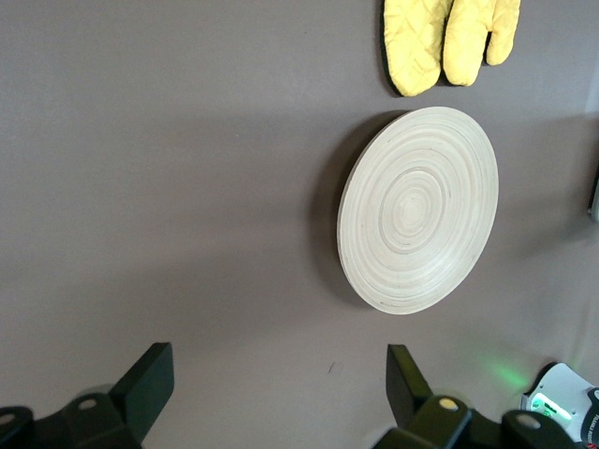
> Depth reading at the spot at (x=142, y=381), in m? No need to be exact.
Maybe 0.12 m.
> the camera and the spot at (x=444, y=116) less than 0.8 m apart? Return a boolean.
true
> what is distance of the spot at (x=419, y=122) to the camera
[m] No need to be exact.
Close to 0.47 m.
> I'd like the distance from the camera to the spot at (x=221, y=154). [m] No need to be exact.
Looks like 0.40 m.
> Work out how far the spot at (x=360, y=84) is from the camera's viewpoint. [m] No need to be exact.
Somewhere near 0.46 m.
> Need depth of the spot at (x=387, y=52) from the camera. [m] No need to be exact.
About 0.45 m.
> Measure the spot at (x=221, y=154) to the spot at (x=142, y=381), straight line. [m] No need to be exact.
Estimated: 0.31 m.
